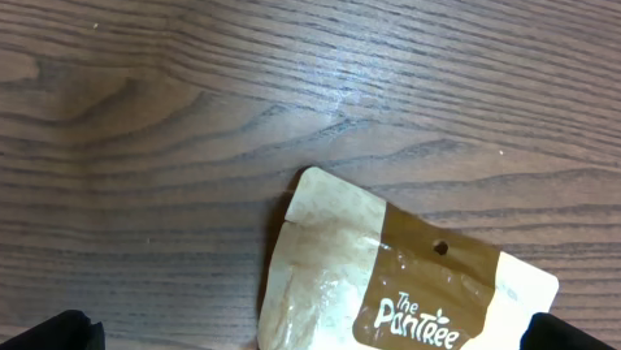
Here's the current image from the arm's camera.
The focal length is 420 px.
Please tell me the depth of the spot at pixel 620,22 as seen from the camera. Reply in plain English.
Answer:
The distance from the camera to the spot at pixel 620,22 comes out to 20.7 centimeters.
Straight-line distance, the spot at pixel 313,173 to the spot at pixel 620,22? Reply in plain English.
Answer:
Between the spot at pixel 313,173 and the spot at pixel 620,22, the distance is 16.3 centimeters.
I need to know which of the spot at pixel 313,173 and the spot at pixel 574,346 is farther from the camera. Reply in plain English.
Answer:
Of the spot at pixel 313,173 and the spot at pixel 574,346, the one farther from the camera is the spot at pixel 313,173.
